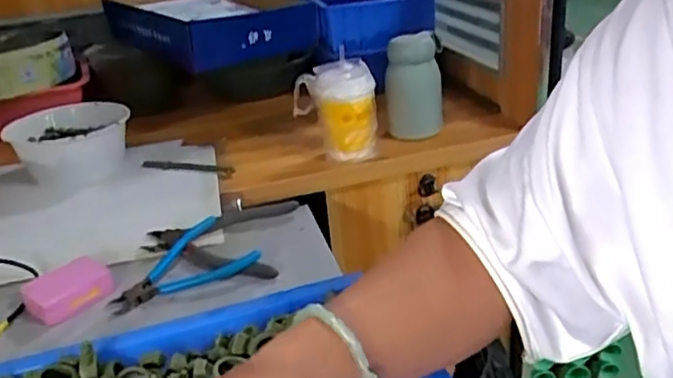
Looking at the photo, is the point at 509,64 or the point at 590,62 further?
the point at 509,64

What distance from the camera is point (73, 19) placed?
1.312 metres

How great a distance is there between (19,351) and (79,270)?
0.096 m

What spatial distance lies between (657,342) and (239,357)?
248 millimetres

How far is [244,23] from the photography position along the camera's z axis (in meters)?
0.953

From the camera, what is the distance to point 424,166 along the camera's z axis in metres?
0.882

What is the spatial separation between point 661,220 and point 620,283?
64 mm

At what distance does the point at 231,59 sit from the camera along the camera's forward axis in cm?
100.9

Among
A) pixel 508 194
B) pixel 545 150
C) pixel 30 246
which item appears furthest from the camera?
pixel 30 246

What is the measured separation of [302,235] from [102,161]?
1.097ft

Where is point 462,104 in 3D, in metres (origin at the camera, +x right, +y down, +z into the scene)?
(0.208, -0.139, 1.018)

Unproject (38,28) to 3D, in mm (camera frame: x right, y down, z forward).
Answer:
(-608, -328, 1262)

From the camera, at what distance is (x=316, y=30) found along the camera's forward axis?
104.1 cm

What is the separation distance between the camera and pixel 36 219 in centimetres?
78.1

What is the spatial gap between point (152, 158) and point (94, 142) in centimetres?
8.8

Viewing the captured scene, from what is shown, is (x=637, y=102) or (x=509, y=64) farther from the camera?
(x=509, y=64)

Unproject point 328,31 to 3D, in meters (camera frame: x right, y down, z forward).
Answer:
(-0.014, -0.267, 1.049)

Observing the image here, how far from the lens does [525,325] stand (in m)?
0.394

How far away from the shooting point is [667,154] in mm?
274

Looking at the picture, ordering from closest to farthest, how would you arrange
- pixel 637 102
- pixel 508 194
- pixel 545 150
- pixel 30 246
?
1. pixel 637 102
2. pixel 545 150
3. pixel 508 194
4. pixel 30 246

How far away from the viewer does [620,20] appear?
11.41 inches

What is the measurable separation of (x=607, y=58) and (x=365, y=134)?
0.565 m
